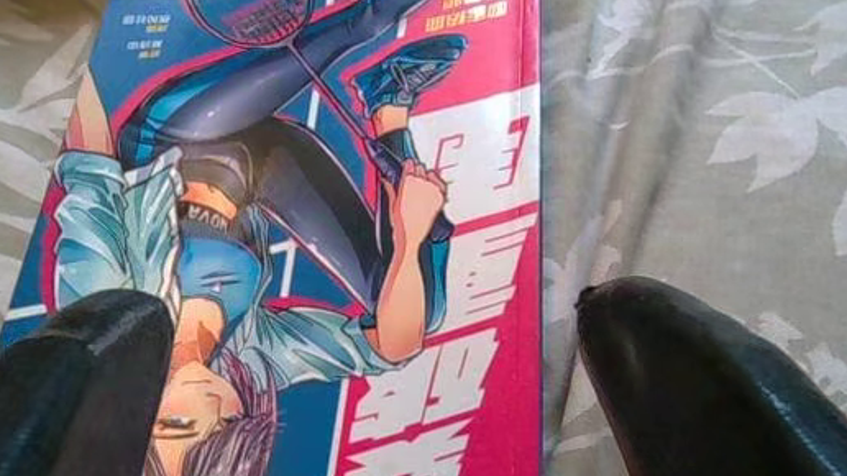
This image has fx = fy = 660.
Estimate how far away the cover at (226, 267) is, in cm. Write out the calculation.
True size ≈ 13.0 cm
Opposite edges: (29, 247), (538, 299)
Apparent size = √((538 − 29)² + (299 − 247)²) = 512 px
Distance = focal length × true size / apparent size = 660 × 13.0 / 512 = 16.8 cm
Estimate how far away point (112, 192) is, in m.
0.18
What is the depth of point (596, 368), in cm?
10.1
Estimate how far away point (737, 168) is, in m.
0.18
